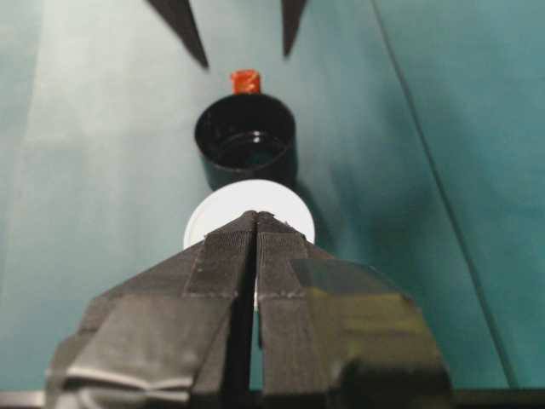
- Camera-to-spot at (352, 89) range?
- 47.6 centimeters or so.
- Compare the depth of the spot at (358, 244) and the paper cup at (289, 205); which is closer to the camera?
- The paper cup at (289, 205) sits closer.
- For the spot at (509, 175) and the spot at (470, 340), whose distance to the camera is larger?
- The spot at (509, 175) is the farther one.
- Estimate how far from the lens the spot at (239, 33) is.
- It's 52.8 centimeters away.
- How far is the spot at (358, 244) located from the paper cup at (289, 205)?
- Best guess: 8.0 centimeters.
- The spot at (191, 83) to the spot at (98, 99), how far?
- They're about 8.7 centimeters apart.
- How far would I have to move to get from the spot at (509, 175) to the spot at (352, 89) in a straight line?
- Approximately 15.4 centimeters.
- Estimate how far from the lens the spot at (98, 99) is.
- Around 49.1 centimeters.
